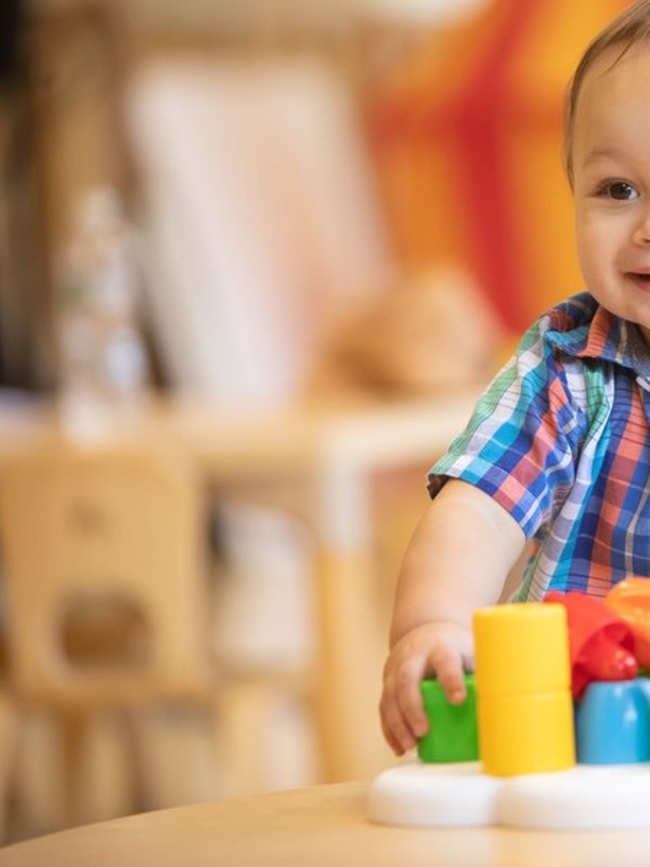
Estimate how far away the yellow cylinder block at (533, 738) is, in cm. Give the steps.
Edges: (479, 733), (574, 733)
Physical size ≈ 4.1 cm
Size in the image = 574 − 479 = 95 px
Focal length ≈ 3590 px
Depth = focal length × physical size / size in the image = 3590 × 4.1 / 95 = 154.9 cm
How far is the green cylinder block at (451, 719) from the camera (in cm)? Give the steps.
Edges: (467, 673), (467, 762)
Physical size ≈ 3.9 cm
Size in the image = 762 − 673 = 89 px
Depth = focal length × physical size / size in the image = 3590 × 3.9 / 89 = 157.3 cm
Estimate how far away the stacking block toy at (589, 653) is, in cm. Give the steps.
Edges: (547, 594), (579, 699)
Physical size ≈ 4.7 cm
Size in the image = √((579 − 547)² + (699 − 594)²) = 110 px
Depth = focal length × physical size / size in the image = 3590 × 4.7 / 110 = 153.4 cm
